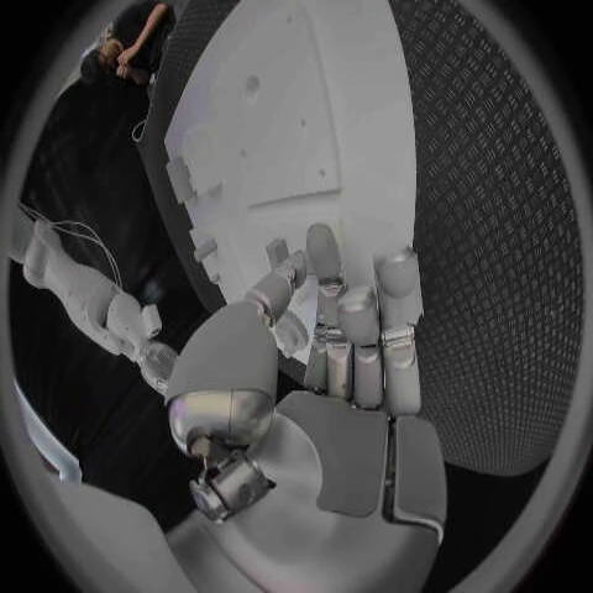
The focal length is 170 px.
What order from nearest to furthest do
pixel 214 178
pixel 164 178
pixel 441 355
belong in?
pixel 441 355
pixel 214 178
pixel 164 178

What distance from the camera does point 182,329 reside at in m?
1.287

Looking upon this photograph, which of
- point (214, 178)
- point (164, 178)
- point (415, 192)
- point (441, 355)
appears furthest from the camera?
point (164, 178)

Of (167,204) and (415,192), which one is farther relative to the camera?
(167,204)

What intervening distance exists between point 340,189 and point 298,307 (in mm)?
125

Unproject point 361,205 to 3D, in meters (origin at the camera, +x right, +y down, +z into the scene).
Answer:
(0.043, -0.049, 0.103)

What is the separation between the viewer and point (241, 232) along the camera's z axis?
197mm

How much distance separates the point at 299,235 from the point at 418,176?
9.8 centimetres

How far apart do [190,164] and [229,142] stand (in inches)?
3.94

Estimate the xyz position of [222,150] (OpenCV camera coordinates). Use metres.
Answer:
(-0.081, -0.126, 0.143)

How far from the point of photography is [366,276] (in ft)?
0.420

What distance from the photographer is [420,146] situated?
0.066 meters

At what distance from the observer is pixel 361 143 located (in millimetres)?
82

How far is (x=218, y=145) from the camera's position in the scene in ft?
0.466

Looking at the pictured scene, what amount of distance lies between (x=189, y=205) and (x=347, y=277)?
0.305m

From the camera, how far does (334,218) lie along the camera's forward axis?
0.120 m

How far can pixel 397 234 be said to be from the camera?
9.7cm

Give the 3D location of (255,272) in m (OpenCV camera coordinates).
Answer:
(-0.060, -0.026, 0.223)

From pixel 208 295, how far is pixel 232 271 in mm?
327

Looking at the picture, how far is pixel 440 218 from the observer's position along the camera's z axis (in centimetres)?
7.8

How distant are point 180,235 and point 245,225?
1.191 feet

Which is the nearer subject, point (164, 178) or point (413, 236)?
point (413, 236)

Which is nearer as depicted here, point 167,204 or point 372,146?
point 372,146
